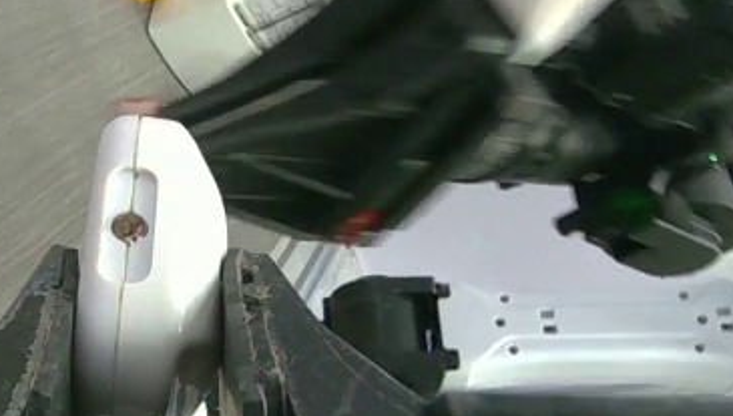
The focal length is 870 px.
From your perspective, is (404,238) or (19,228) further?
(404,238)

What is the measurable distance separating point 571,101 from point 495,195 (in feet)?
1.830

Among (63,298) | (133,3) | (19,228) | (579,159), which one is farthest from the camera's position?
(133,3)

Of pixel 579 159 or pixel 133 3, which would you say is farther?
pixel 133 3

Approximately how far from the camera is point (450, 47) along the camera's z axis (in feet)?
0.896

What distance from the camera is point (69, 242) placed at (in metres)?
0.484

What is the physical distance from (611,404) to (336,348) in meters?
0.063

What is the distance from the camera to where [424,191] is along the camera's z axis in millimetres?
308

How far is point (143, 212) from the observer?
0.121m

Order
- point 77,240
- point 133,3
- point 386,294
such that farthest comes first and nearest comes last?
1. point 133,3
2. point 386,294
3. point 77,240

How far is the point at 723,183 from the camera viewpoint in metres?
0.384

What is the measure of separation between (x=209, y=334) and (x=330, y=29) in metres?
0.185

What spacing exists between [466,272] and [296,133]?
65.6cm

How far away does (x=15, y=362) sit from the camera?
88 millimetres

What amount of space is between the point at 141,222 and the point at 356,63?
0.569 ft

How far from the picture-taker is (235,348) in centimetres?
10.2

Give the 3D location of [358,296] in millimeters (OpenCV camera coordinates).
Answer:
(-8, 57, 583)

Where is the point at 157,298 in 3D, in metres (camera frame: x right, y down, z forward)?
(-0.028, 0.012, 0.114)

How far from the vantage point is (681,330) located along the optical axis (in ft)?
1.868

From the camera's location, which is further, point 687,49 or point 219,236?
point 687,49

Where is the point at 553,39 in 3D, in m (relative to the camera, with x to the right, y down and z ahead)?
(0.056, -0.053, 0.283)

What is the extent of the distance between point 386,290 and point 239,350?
0.481 metres

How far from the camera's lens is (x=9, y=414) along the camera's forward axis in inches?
2.89
